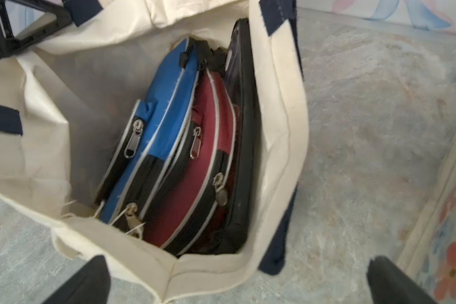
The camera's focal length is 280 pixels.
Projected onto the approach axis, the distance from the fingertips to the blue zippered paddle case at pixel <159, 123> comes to 20 centimetres.
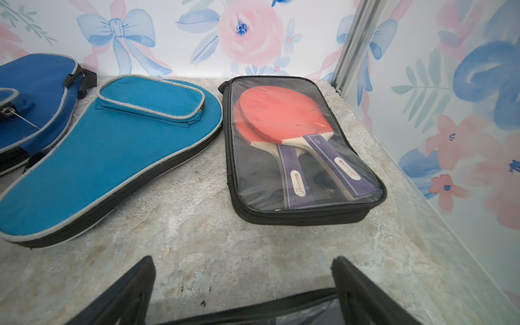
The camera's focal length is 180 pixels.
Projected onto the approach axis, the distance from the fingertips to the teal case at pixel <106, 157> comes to 13 centimetres.
